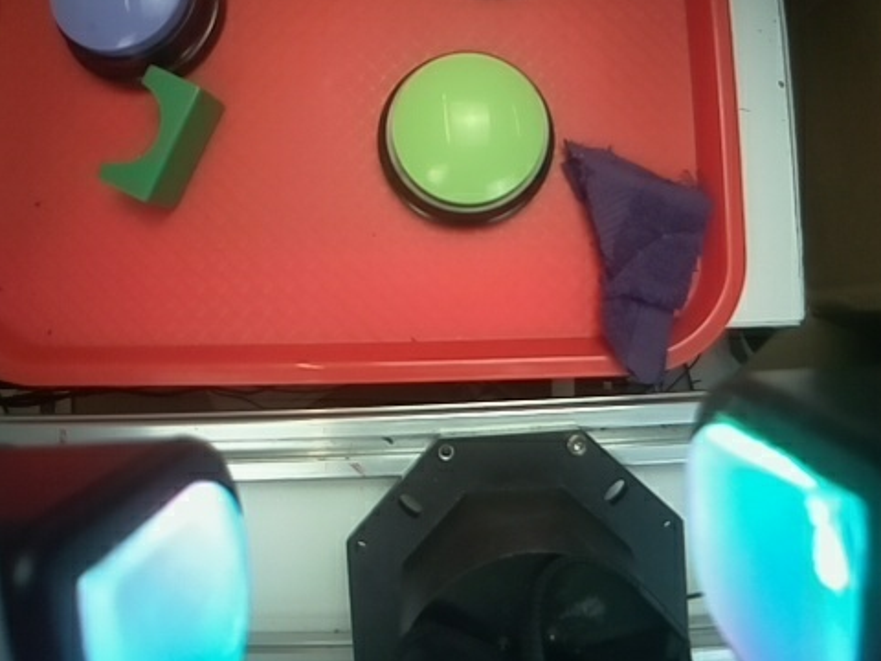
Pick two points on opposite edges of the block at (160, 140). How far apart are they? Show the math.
True size ≈ 5.9 cm
Edges: (134, 196), (189, 81)
Size in the image = √((189 - 134)² + (196 - 81)²) = 127 px
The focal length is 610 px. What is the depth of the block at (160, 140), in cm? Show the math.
Depth = focal length · true size / size in the image = 610 · 5.9 / 127 = 28.3 cm
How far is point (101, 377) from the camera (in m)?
0.281
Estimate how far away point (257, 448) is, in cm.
28.1
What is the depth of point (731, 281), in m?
0.291
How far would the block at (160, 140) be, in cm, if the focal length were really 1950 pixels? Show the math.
Depth = focal length · true size / size in the image = 1950 · 5.9 / 127 = 90.6 cm
